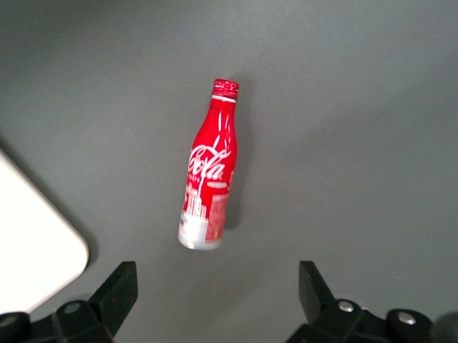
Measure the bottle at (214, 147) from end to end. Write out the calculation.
Actual size ≈ 18.6 cm
Endpoints: (196, 248), (227, 80)
Size in pixels = √((227 - 196)² + (248 - 80)²) = 171 px
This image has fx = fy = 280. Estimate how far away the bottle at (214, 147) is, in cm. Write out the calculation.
Depth = focal length · actual size / size in pixels = 280 · 18.6 / 171 = 30.5 cm
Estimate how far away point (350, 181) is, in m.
0.347
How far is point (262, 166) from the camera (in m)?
0.342
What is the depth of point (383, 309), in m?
0.386
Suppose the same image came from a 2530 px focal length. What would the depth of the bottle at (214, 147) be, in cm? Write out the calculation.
Depth = focal length · actual size / size in pixels = 2530 · 18.6 / 171 = 275.2 cm
